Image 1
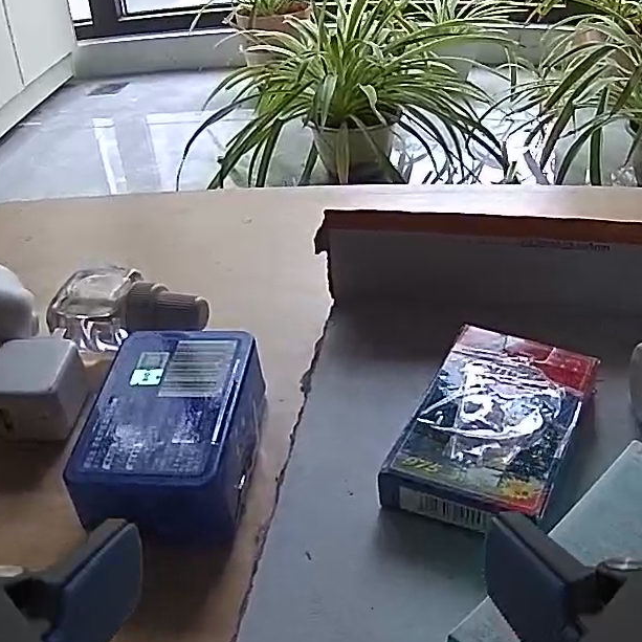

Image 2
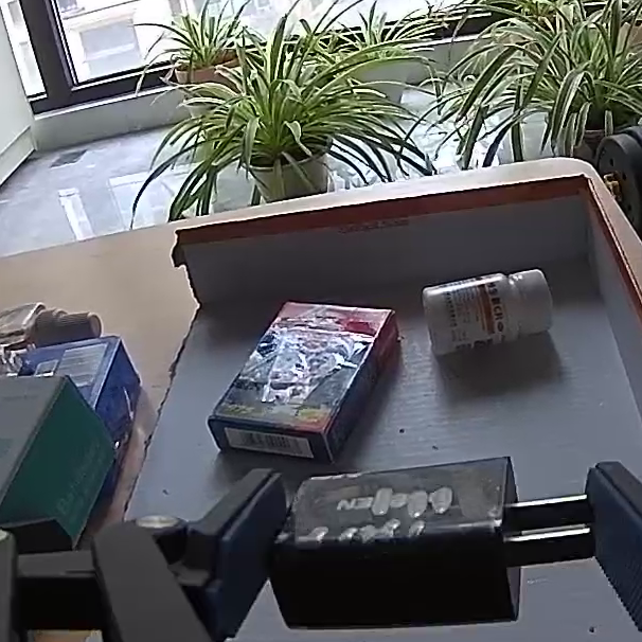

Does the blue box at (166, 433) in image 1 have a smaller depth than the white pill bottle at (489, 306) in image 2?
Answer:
yes
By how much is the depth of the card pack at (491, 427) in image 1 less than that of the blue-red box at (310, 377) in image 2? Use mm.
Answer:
70
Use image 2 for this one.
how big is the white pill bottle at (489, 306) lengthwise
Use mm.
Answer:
59
